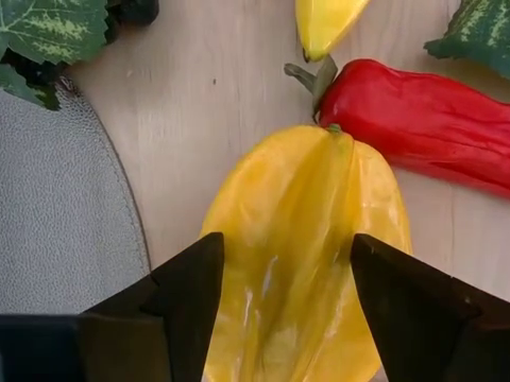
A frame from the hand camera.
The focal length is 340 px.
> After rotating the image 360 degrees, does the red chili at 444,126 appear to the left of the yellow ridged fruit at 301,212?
no
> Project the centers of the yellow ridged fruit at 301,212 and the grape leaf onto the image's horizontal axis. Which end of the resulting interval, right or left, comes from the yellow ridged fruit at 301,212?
right
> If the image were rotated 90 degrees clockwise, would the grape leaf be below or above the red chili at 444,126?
above
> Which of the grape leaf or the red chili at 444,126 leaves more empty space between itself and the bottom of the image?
the grape leaf
